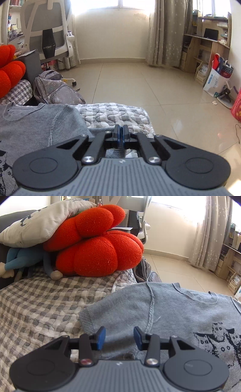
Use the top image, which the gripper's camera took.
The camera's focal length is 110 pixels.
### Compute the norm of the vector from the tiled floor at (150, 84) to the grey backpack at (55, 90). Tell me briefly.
~104.0 centimeters

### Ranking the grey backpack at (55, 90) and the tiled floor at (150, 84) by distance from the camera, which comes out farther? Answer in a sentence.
The tiled floor sits farther back.

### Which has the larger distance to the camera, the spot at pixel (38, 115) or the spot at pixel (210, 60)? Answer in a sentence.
The spot at pixel (210, 60) is farther.

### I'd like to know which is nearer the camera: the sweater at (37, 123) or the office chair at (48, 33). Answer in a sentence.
The nearer one is the sweater.

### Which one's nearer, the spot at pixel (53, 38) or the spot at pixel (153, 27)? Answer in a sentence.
The spot at pixel (53, 38) is in front.

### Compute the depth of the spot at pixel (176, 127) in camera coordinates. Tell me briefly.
Close to 74.4 centimeters.

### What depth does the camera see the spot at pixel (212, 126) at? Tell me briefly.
Depth: 72.1 centimeters.

